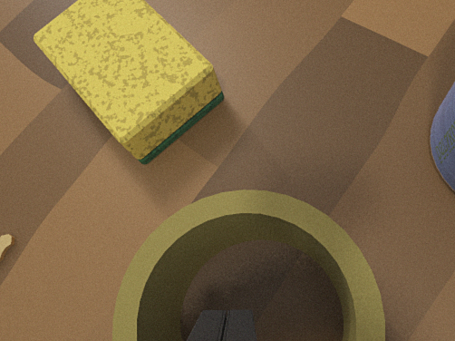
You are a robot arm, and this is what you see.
Which way to the sponge from the tool tip, left or right?

left

Left or right: which way must the jaws travel to line up with pixel column 160, row 87?

left

Which way is pixel column 325, row 290 from the gripper, left or right?

right

Given the gripper's current pointing direction, how far ahead of the fingertips is the sponge? I need it in inches. Digits only.

2.8

left or right to line up w/ pixel column 287, row 336?

right

Quick check: fingertips to the roll of tape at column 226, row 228, along the approach axis, how far? I need it in inches. Digits only.

1.1

